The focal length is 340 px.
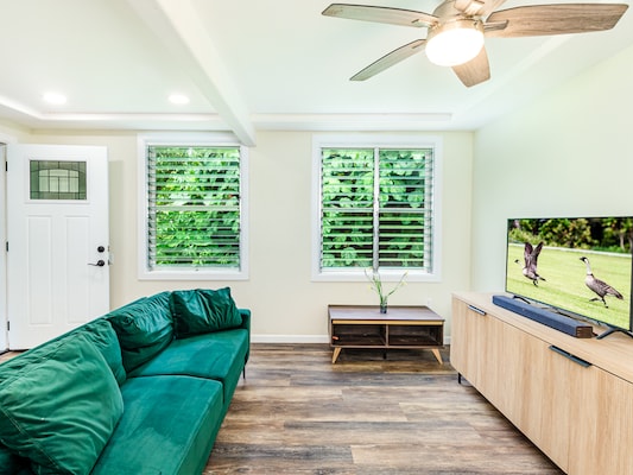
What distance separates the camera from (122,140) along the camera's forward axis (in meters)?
3.67

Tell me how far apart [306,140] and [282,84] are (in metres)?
1.13

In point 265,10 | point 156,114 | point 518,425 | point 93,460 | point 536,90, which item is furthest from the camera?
point 156,114

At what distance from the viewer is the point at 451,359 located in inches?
122

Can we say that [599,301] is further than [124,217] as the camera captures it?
No

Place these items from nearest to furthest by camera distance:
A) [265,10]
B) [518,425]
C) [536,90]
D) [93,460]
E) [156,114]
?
[93,460] < [265,10] < [518,425] < [536,90] < [156,114]

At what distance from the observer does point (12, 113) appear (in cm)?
301

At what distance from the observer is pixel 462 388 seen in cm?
290

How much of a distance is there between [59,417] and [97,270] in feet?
8.77

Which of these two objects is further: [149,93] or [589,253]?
[149,93]

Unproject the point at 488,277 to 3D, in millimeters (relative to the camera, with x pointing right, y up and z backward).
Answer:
(1729, -402, -3596)

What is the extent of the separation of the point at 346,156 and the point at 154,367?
2869mm

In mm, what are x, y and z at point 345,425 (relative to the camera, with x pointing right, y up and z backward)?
(185, -1267, -2328)

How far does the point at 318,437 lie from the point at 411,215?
2607 mm

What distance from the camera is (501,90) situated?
2.75 metres

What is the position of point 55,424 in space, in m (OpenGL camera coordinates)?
(-0.90, -0.64, -1.13)

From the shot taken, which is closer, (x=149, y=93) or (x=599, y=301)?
(x=599, y=301)

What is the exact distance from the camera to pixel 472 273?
12.9 ft

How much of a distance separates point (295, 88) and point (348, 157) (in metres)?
1.30

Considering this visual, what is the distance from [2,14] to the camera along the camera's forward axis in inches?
66.9

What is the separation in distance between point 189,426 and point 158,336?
91 cm

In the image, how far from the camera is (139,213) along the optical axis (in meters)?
3.69

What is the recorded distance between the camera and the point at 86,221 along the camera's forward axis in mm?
3388
